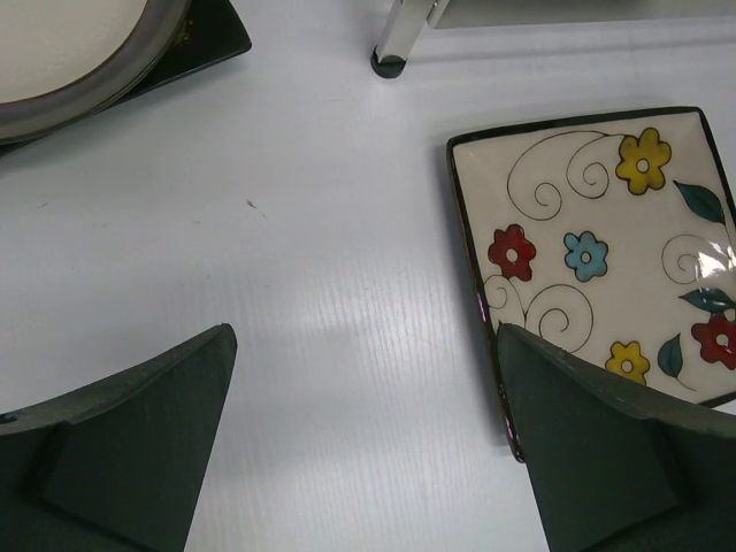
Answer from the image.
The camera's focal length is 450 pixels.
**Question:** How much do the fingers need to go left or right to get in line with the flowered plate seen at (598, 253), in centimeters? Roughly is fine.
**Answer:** right: 16 cm

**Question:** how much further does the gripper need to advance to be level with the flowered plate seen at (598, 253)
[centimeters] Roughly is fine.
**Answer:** 13 cm

